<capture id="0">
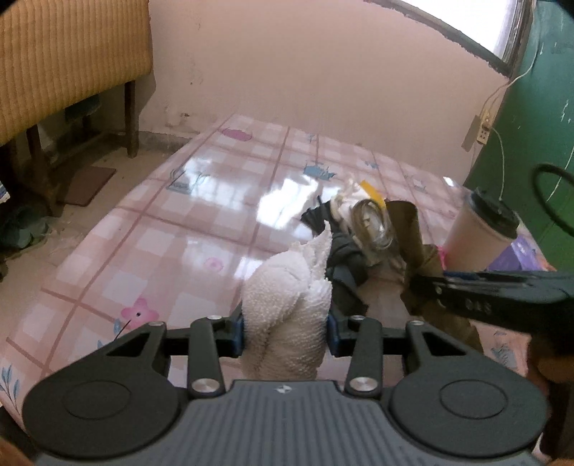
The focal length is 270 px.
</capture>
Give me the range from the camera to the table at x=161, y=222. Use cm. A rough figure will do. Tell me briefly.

Estimated at 28 cm.

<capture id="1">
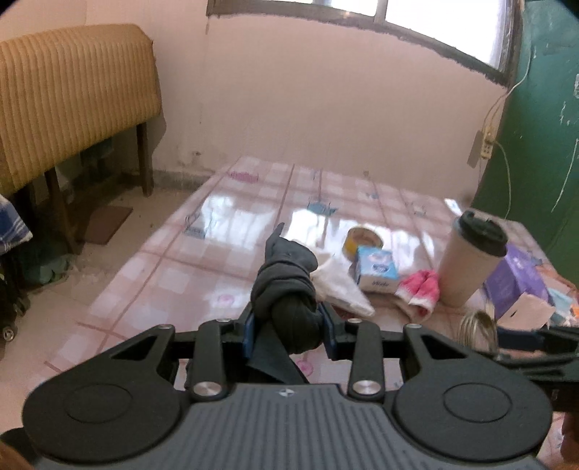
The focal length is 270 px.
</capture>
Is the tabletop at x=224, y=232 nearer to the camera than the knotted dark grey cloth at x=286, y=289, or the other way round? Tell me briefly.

The knotted dark grey cloth is the nearer one.

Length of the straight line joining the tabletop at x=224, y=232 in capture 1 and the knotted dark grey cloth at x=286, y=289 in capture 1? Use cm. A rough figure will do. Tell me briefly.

The distance is about 28 cm.

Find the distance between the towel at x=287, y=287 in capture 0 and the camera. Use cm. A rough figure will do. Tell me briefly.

Roughly 12 cm from the viewpoint.

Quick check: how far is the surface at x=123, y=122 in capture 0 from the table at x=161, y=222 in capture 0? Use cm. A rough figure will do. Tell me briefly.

Just about 113 cm.

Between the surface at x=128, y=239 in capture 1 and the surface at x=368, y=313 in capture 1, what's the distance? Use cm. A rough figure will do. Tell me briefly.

It's about 102 cm.

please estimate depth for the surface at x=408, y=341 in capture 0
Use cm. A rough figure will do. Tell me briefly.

It's about 8 cm away.

